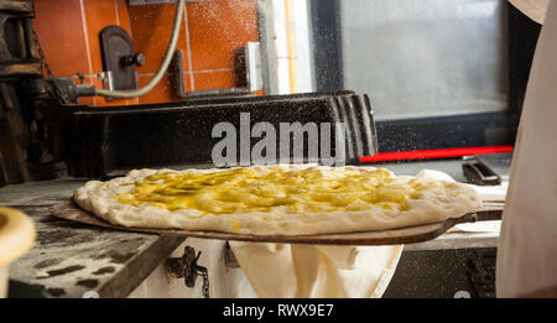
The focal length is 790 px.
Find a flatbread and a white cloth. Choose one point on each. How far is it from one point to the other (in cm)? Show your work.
Flatbread: pixel (277, 198), depth ≈ 79.7 cm
White cloth: pixel (317, 269), depth ≈ 81.3 cm
Gap across the image ≈ 8.4 cm
Depth gap = 81.3 - 79.7 = 1.6 cm
Total distance = √(gap across the image² + depth gap²) = √(8.4² + 1.6²) = 8.6 cm
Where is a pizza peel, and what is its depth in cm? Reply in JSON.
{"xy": [313, 238], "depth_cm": 69.4}
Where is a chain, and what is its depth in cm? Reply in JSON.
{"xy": [47, 68], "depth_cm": 93.7}
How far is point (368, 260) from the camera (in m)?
0.83
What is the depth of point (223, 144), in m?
0.90
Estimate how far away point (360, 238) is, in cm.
69.2
